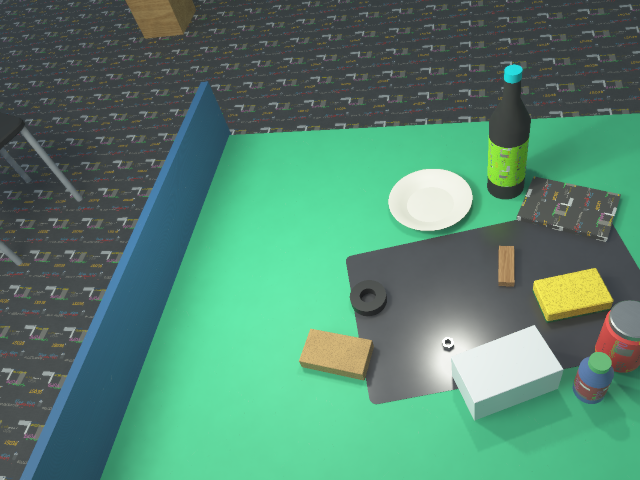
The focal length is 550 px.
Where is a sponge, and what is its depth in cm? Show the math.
Location: (572, 295)
Edges: (537, 302), (606, 288)
Apparent size = √((606 - 537)² + (302 - 288)²) = 70 px
Physical size ≈ 11.8 cm
Distance from the camera = focal length × physical size / apparent size = 550 × 11.8 / 70 = 92.7 cm
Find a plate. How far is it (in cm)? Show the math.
Location: (430, 199)
Edges: (389, 200), (471, 200)
Apparent size = 471 - 389 = 82 px
Physical size ≈ 17.5 cm
Distance from the camera = focal length × physical size / apparent size = 550 × 17.5 / 82 = 117.4 cm
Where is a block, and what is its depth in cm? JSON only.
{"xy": [506, 266], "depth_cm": 106.5}
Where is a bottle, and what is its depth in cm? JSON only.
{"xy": [593, 378], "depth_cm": 83.6}
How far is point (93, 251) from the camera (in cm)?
231.8
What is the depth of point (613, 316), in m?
0.847
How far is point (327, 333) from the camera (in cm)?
104.4
